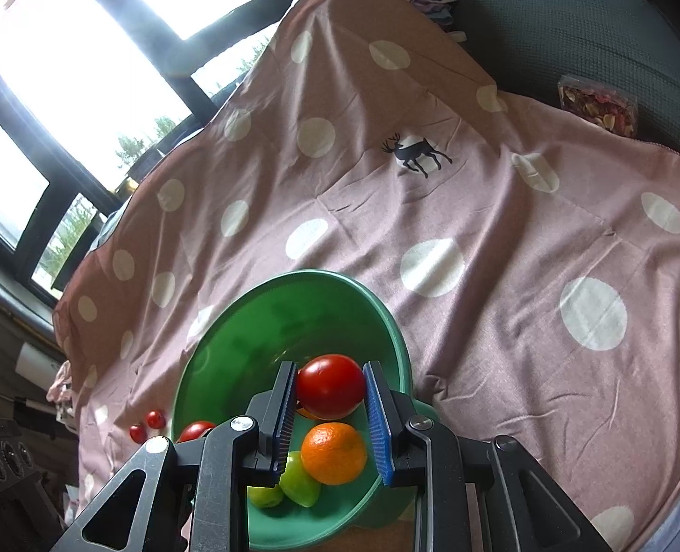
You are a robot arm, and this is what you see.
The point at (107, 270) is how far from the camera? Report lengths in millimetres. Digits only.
507

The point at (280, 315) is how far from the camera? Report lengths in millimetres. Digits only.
261

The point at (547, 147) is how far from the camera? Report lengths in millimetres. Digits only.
297

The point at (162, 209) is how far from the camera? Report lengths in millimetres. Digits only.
504

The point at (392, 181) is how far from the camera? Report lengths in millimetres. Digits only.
370

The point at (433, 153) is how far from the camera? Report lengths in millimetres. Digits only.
363

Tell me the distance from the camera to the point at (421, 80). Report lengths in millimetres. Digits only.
355

